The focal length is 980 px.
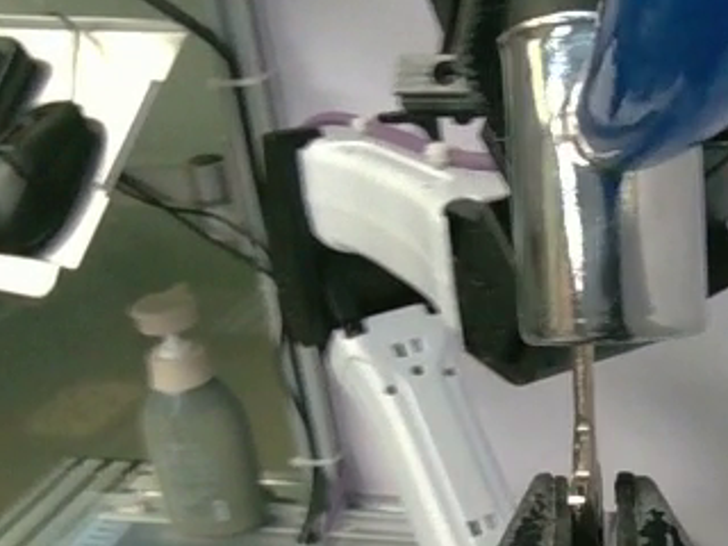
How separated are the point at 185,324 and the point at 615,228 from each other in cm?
70.8

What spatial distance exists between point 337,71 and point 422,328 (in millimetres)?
267

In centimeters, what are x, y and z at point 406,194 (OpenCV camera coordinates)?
(1.9, -3.2, 41.4)

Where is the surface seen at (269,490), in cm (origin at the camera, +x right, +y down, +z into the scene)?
(-8.0, 19.3, 89.7)

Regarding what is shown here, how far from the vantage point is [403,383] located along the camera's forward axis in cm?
52.4

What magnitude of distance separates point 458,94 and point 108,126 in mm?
514

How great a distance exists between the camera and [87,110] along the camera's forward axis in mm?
691

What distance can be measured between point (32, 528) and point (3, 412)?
0.537m

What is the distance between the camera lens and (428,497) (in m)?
0.504

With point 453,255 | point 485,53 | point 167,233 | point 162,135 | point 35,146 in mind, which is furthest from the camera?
point 167,233

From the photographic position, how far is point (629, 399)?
763 millimetres

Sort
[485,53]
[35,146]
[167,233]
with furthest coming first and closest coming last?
[167,233] → [35,146] → [485,53]

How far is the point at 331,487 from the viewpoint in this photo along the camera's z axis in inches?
33.93

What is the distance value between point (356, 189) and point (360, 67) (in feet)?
0.949

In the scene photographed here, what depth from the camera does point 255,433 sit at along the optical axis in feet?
2.958

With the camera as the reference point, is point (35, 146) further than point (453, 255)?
Yes

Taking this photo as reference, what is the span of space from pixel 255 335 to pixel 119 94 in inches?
10.05

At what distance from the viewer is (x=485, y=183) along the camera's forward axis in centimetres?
38.4

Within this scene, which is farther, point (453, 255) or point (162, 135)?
point (162, 135)

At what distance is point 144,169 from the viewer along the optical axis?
797 mm

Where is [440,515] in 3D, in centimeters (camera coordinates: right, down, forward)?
(3.9, 12.4, 49.9)

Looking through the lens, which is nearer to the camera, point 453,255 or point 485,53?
point 485,53

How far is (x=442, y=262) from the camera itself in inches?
14.22
